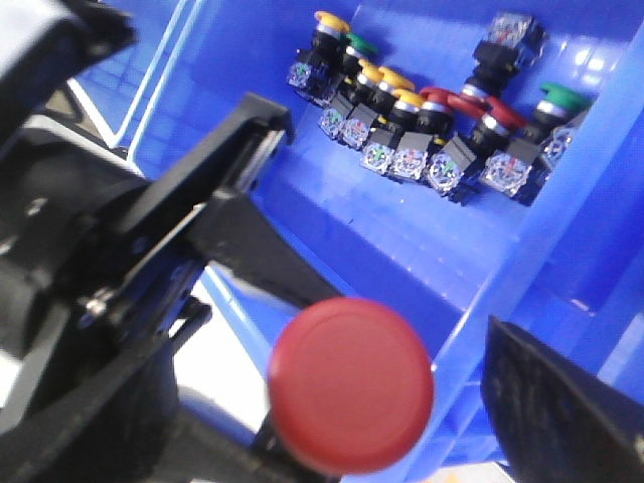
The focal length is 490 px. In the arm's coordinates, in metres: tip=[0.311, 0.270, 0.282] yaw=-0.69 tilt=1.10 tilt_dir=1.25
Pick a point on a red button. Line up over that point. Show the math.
Red button: pixel (352, 382)
Going straight down, the gripper lands at: (331, 366)
Gap right in the picture ≈ 0.012 m
Gap up in the picture ≈ -0.008 m
Picture right, in the arm's axes = (cos(yaw), sin(yaw)) = (cos(-0.69), sin(-0.69)) = (0.771, -0.637)
Picture up, in the arm's axes = (-sin(yaw), cos(yaw)) = (0.637, 0.771)
Move = gap right · picture right + gap up · picture up = 0.012 · (0.771, -0.637) + (-0.008) · (0.637, 0.771) = (0.004, -0.014) m
Goal = tip + move = (0.311, 0.270) + (0.004, -0.014) = (0.315, 0.256) m
Length of the move = √(0.004² + (-0.014)²) = 0.015 m
Already lined up (within 0.02 m)? 0.015 < 0.02, so yes
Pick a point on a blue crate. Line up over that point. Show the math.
Blue crate: pixel (555, 266)
Going straight down, the gripper lands at: (331, 366)
Gap right in the picture ≈ 0.044 m
Gap up in the picture ≈ 0.048 m
Picture right, in the arm's axes = (cos(yaw), sin(yaw)) = (cos(-0.69), sin(-0.69)) = (0.771, -0.637)
Picture up, in the arm's axes = (-sin(yaw), cos(yaw)) = (0.637, 0.771)
Move = gap right · picture right + gap up · picture up = 0.044 · (0.771, -0.637) + 0.048 · (0.637, 0.771) = (0.065, 0.009) m
Goal = tip + move = (0.311, 0.270) + (0.065, 0.009) = (0.376, 0.279) m
Length of the move = √(0.065² + 0.009²) = 0.066 m
Already lined up (within 0.02 m)? 0.066 ≥ 0.02, so no
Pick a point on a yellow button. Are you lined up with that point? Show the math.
Yellow button: pixel (392, 77)
Going straight down, the gripper lands at: (331, 366)
Gap right in the picture ≈ -0.046 m, ignoring height (the point only appears right of the landing spot because of the viewpoint)
Gap up in the picture ≈ 0.324 m
Picture right, in the arm's axes = (cos(yaw), sin(yaw)) = (cos(-0.69), sin(-0.69)) = (0.771, -0.637)
Picture up, in the arm's axes = (-sin(yaw), cos(yaw)) = (0.637, 0.771)
Move = gap right · picture right + gap up · picture up = -0.046 · (0.771, -0.637) + 0.324 · (0.637, 0.771) = (0.171, 0.279) m
Goal = tip + move = (0.311, 0.270) + (0.171, 0.279) = (0.482, 0.549) m
Length of the move = √(0.171² + 0.279²) = 0.327 m
Lined up (within 0.02 m)? 0.327 ≥ 0.02, so no
